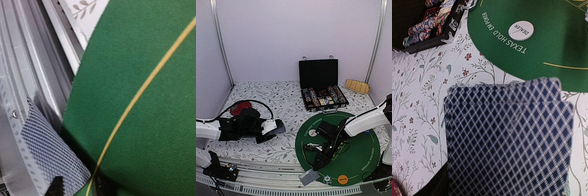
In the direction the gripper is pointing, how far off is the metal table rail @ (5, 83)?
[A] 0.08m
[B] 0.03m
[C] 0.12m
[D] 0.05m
C
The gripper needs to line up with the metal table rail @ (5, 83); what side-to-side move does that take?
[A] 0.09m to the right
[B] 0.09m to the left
B
